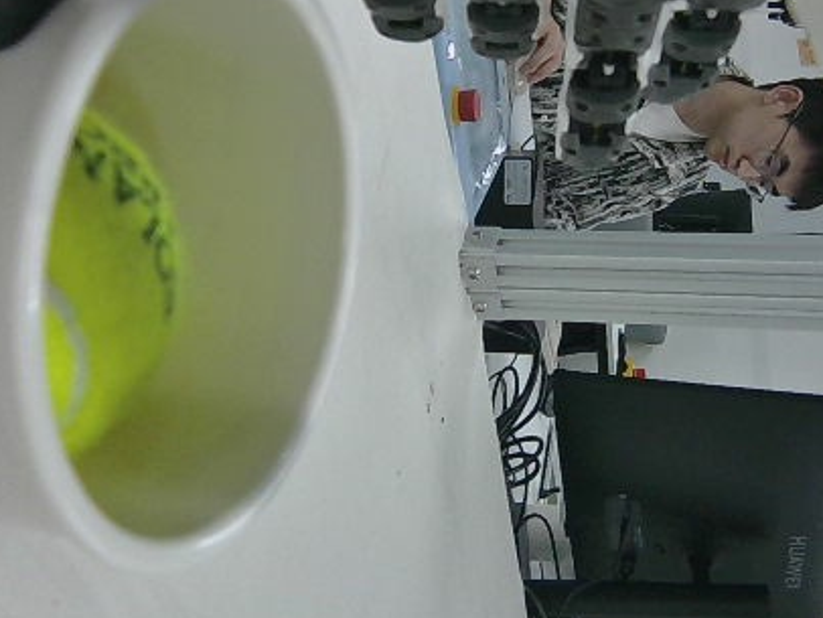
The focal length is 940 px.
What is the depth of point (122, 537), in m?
0.157
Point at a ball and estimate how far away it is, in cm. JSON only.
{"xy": [100, 282], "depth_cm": 18.7}
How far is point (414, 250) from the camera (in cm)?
58.3
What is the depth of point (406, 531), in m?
0.573
